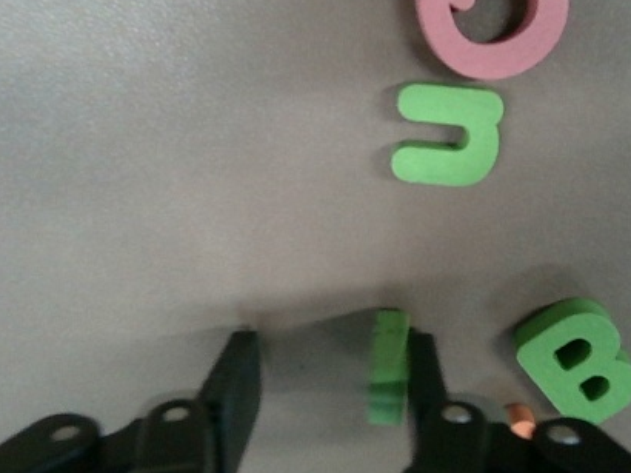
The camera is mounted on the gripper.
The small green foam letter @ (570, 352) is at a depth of 0.156 m.
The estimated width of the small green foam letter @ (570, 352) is 0.024 m.
